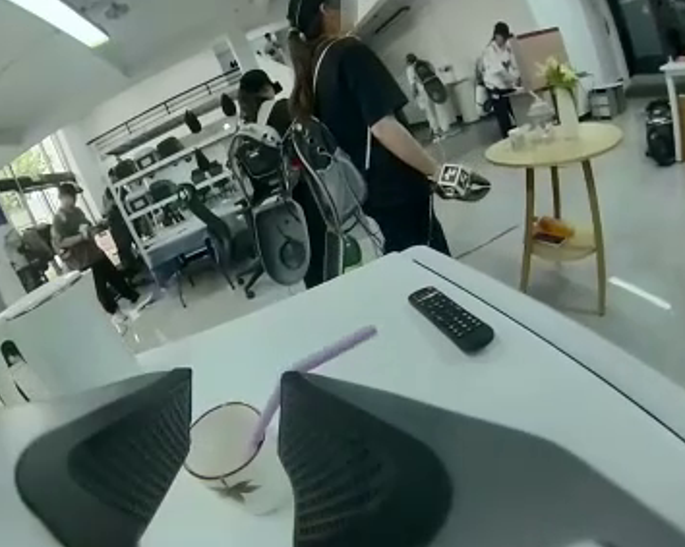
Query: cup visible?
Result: Yes
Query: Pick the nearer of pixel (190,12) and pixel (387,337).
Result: Pixel (387,337)
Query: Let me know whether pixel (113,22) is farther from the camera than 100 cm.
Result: Yes
